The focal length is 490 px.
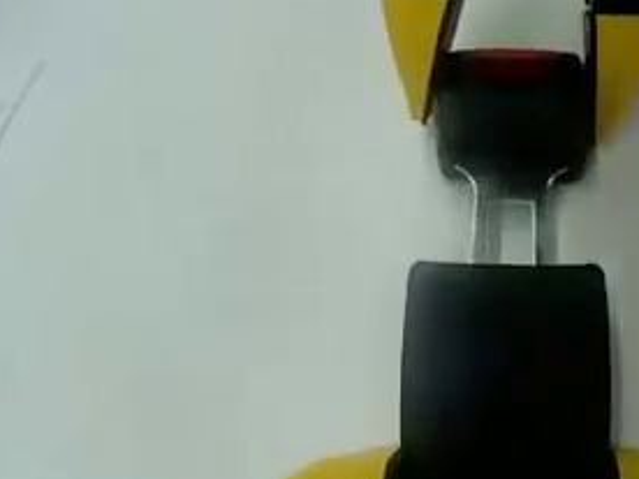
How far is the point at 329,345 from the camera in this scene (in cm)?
15.0

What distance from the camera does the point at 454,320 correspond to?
4.12 inches

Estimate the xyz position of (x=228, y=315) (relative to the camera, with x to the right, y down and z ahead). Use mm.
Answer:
(-32, 26, 167)

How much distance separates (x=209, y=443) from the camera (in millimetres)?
150

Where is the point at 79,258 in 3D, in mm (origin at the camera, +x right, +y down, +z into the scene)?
(-112, 9, 207)

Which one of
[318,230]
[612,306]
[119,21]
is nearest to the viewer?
[612,306]

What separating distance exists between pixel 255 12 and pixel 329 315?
0.176m

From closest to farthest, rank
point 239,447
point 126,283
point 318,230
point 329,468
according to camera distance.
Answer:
1. point 329,468
2. point 239,447
3. point 318,230
4. point 126,283

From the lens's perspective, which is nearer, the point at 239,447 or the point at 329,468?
the point at 329,468

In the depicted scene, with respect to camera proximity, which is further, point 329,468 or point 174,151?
point 174,151

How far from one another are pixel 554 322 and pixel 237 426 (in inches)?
4.06

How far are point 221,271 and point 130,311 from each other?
0.044 m

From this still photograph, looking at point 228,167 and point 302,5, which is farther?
point 302,5

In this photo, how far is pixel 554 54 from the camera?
0.140m

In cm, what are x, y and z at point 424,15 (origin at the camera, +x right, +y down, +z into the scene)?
(2.9, -6.9, 13.9)

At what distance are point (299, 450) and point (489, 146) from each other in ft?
0.357

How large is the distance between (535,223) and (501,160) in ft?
0.075

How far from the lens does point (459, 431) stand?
0.094 m

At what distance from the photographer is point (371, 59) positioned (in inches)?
7.93

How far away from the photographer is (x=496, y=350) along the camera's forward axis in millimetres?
99

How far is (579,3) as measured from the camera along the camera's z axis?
0.183 meters

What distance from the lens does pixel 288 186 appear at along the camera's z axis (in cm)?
18.3

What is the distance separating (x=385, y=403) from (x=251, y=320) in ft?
0.174
